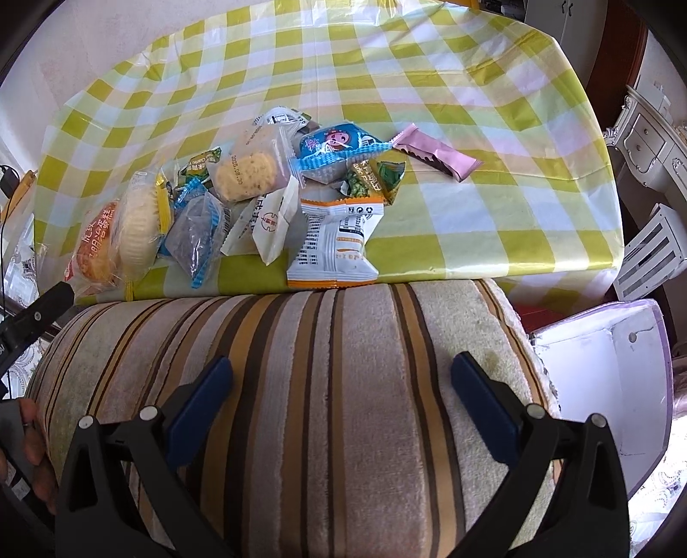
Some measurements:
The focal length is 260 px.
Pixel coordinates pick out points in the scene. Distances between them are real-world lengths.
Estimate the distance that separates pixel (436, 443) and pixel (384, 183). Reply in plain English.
Pixel (384, 183) lies at a distance from pixel (436, 443) of about 16.2 cm.
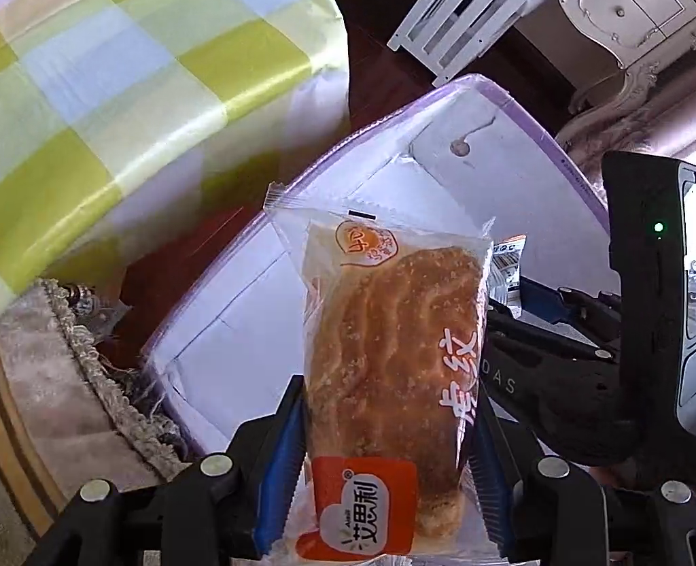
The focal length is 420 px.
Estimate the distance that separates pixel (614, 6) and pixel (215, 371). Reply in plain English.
Pixel (215, 371) lies at a distance from pixel (614, 6) of about 121.9 cm.
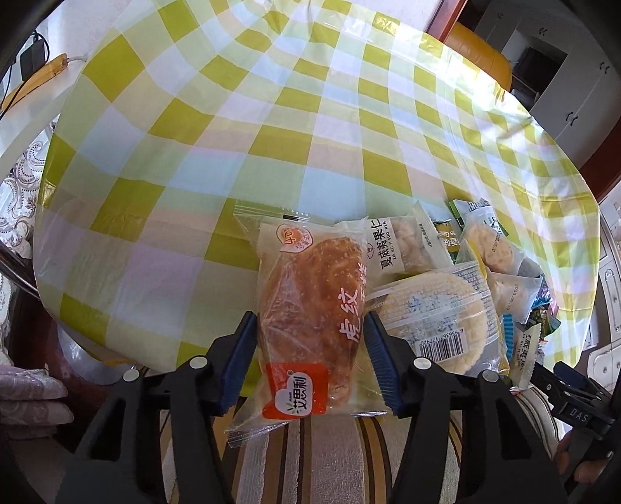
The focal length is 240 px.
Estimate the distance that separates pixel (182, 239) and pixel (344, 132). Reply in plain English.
Pixel (344, 132) lies at a distance from pixel (182, 239) of about 21.1 cm.
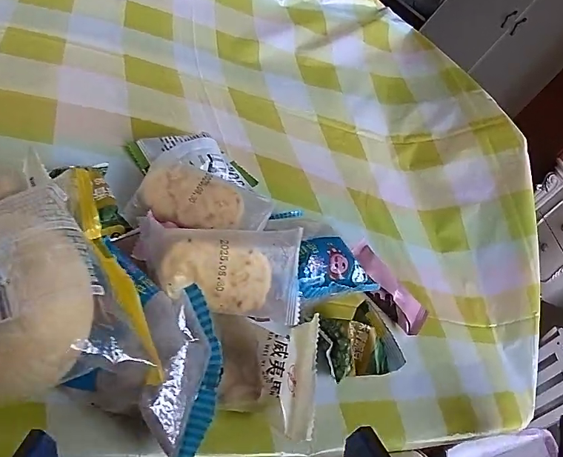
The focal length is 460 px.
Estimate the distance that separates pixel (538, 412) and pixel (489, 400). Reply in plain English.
Pixel (489, 400) lies at a distance from pixel (538, 412) of about 103.0 cm.
